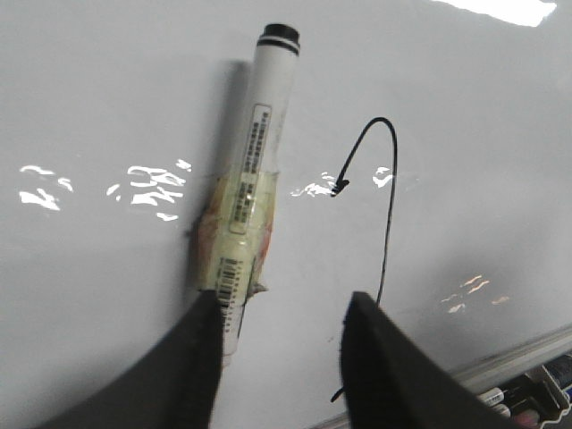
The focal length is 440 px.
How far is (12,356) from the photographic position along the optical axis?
0.140 m

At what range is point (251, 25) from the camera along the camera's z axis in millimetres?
174

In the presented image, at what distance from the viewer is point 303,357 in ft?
0.663

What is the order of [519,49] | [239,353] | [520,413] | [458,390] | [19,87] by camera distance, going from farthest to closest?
[520,413] > [519,49] > [239,353] > [19,87] > [458,390]

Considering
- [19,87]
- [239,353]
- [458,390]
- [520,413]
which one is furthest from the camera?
[520,413]

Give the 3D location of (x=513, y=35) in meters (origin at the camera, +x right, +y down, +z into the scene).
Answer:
(0.135, -0.096, 0.265)

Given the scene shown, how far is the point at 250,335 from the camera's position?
18.6cm

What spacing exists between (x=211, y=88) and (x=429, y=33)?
12.6 cm

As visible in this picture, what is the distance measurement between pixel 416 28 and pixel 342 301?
0.141m

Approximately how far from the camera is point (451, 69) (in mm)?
240

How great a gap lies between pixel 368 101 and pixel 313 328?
0.110 meters

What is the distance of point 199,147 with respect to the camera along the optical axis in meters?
0.166

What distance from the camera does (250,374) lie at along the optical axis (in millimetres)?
187

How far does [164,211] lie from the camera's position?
0.527ft

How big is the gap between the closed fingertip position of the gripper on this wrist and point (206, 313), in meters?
0.027

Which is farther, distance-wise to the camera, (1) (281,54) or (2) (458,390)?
(1) (281,54)

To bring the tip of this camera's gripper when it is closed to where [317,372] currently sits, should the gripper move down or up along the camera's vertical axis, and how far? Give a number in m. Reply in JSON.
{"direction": "down", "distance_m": 0.049}

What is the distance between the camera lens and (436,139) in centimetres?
23.8

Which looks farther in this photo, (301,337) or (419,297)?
(419,297)

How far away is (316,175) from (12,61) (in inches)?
4.70

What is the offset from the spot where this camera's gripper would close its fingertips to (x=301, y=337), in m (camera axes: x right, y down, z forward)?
(0.007, 0.031, 0.084)

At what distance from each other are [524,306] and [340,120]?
203mm

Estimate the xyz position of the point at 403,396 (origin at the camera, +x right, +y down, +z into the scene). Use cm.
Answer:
(1.8, 3.2, 7.0)

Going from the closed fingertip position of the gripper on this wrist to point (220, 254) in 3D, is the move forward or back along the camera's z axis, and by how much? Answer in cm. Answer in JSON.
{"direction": "forward", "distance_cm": 3.5}

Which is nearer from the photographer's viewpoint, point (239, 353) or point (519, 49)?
point (239, 353)

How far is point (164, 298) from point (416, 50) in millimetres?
169

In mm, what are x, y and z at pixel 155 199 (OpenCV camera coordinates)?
(-47, 1, 159)
